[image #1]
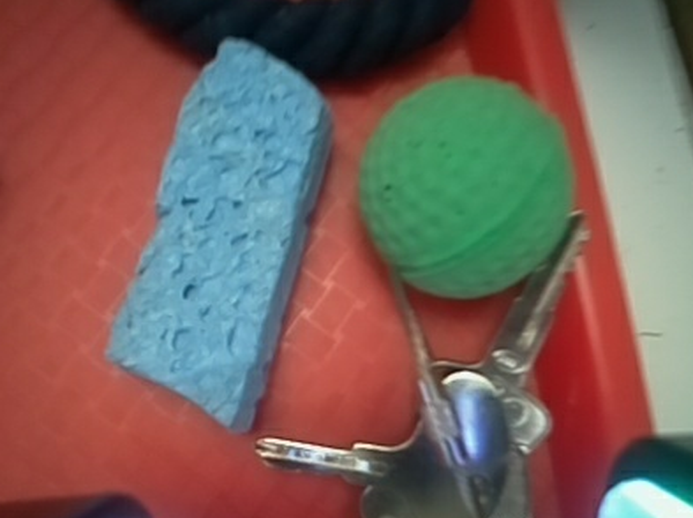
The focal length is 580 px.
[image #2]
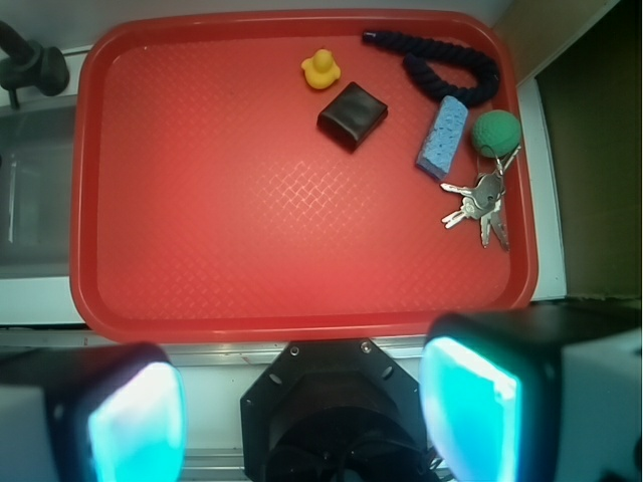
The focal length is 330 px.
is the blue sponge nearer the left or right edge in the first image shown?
Left.

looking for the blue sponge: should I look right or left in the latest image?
Right.

